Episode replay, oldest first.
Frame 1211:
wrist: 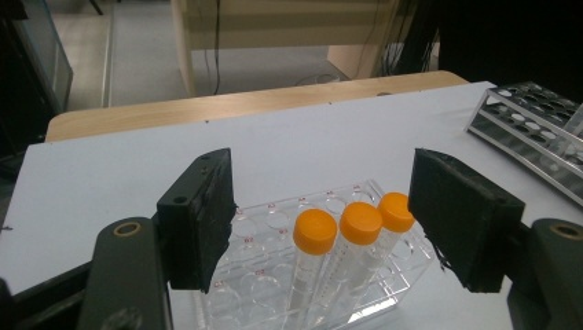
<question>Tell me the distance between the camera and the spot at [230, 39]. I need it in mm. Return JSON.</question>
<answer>{"answer_mm": 1463}</answer>
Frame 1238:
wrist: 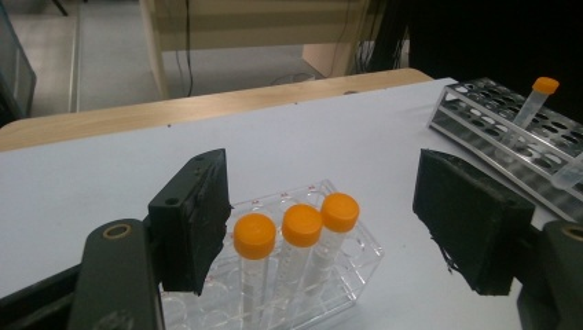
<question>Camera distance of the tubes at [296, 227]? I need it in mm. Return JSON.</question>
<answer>{"answer_mm": 152}</answer>
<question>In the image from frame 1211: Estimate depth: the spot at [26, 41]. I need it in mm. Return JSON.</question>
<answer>{"answer_mm": 1066}</answer>
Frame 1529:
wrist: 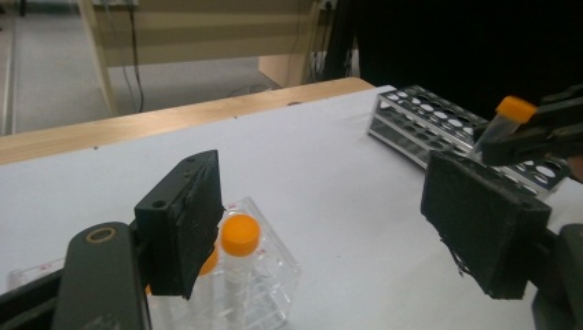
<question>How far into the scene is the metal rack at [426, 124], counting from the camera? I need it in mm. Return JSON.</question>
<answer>{"answer_mm": 404}</answer>
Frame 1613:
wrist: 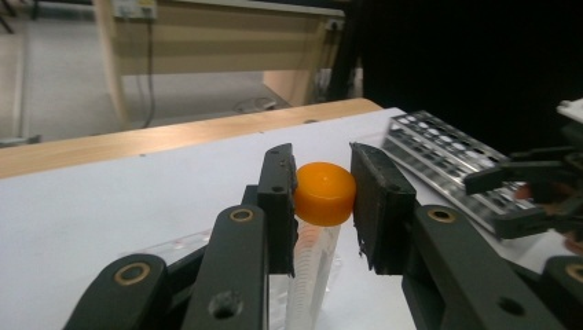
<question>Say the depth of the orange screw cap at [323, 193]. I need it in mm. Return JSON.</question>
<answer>{"answer_mm": 97}</answer>
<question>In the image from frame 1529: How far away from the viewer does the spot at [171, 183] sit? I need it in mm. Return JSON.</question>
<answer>{"answer_mm": 77}</answer>
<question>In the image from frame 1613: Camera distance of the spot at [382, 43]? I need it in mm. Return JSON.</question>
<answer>{"answer_mm": 1472}</answer>
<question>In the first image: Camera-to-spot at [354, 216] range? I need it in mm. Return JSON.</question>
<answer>{"answer_mm": 153}</answer>
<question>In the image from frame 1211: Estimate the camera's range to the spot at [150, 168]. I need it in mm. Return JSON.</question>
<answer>{"answer_mm": 332}</answer>
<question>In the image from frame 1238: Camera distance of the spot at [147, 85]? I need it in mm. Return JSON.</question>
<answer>{"answer_mm": 1831}</answer>
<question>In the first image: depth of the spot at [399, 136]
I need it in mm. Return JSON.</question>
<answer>{"answer_mm": 437}</answer>
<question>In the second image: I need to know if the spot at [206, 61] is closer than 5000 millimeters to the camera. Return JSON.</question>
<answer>{"answer": true}</answer>
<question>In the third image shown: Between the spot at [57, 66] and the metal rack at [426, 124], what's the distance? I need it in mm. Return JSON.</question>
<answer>{"answer_mm": 2487}</answer>
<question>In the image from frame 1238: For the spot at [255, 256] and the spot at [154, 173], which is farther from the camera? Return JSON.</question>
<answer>{"answer": "spot at [154, 173]"}</answer>
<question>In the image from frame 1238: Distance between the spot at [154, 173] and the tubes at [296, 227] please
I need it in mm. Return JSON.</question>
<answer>{"answer_mm": 239}</answer>
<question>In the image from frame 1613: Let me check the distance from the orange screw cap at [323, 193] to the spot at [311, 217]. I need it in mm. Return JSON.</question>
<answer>{"answer_mm": 9}</answer>
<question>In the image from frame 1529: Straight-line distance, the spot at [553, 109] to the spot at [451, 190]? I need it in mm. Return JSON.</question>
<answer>{"answer_mm": 197}</answer>
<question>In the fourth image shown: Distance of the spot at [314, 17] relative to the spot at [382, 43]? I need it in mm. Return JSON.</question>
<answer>{"answer_mm": 471}</answer>
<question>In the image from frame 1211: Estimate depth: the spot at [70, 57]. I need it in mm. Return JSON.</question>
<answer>{"answer_mm": 1995}</answer>
